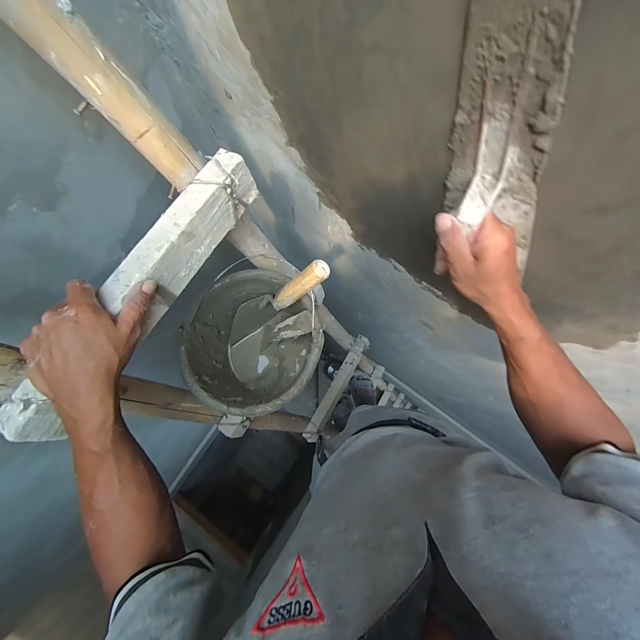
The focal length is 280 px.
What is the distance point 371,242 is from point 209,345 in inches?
14.20

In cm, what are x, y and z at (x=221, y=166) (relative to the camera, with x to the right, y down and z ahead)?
(-12.2, -18.9, 35.1)

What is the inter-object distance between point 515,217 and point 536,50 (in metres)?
0.14

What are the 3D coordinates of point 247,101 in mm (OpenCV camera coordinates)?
(-104, -313, 408)

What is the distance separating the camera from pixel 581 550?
0.18 meters

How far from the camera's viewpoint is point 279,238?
90.4cm

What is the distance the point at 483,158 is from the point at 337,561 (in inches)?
14.18

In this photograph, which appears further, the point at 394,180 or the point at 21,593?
the point at 21,593

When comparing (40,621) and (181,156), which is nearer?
(181,156)

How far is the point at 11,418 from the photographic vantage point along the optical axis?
0.914 feet

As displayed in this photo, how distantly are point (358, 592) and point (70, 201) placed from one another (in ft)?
1.93

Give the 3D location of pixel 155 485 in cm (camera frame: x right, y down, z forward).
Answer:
(-18.5, 18.5, 31.8)

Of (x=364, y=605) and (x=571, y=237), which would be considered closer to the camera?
(x=364, y=605)

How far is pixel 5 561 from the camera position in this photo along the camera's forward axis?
2.655ft

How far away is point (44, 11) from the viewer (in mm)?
216

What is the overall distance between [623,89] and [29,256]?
65.6 cm

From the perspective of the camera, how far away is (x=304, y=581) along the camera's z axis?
211 millimetres

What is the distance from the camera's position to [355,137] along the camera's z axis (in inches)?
13.18

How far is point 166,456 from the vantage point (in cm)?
149.9

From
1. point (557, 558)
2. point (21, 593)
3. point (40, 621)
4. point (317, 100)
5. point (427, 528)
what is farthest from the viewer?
point (40, 621)

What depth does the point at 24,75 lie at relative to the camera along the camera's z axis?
1.039 feet

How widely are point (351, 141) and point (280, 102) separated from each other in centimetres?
11.2

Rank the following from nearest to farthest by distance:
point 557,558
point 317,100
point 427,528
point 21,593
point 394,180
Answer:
point 557,558
point 427,528
point 317,100
point 394,180
point 21,593
